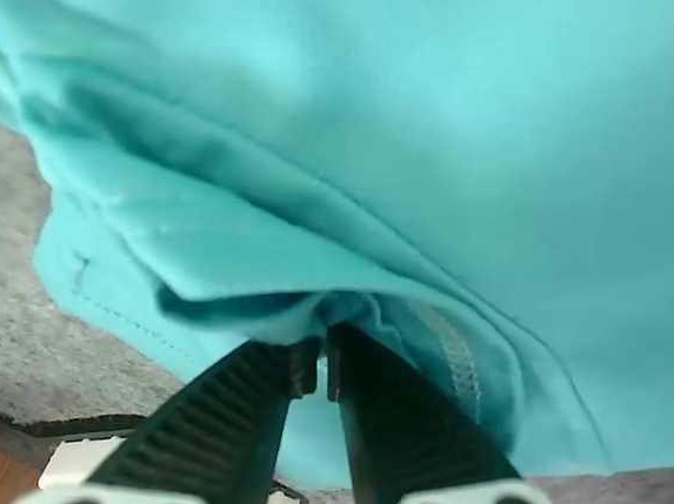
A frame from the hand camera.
Please verify whether the lens is less than 4.5cm from the spot at 309,6.
1. No
2. Yes
1
Please verify whether the lens is less than 20cm from the spot at 368,113.
1. No
2. Yes
2
Please verify whether the lens is less than 5cm from the spot at 340,201.
1. Yes
2. No
2
Please verify whether the lens is less than 5cm from the spot at 518,213.
1. Yes
2. No
2
Please verify whether the lens is less than 10cm from the spot at 656,180.
1. No
2. Yes
2
Please verify whether the lens is less than 4cm from the spot at 556,81.
1. No
2. Yes
1
I want to know how far the spot at 516,47 is from the camera.
1. 7.2cm
2. 0.8cm
3. 3.4cm
4. 1.6cm
1
